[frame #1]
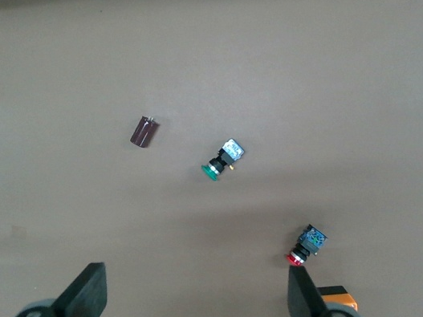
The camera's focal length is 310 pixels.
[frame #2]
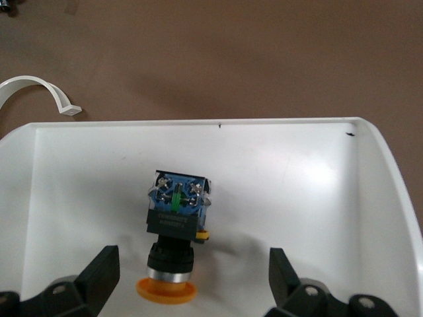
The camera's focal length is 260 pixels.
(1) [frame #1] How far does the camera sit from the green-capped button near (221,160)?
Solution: The depth is 22.0 inches.
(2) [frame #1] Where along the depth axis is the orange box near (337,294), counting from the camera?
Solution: About 21.9 inches from the camera.
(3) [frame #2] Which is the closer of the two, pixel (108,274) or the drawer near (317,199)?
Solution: Pixel (108,274) is closer.
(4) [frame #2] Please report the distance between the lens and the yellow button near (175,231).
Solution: Roughly 6.7 inches from the viewpoint.
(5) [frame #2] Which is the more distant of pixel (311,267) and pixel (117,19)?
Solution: Pixel (117,19) is the more distant one.
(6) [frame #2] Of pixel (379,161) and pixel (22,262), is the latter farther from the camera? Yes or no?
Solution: yes
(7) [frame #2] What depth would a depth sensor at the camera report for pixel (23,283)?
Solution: The camera is 8.4 inches from pixel (23,283).
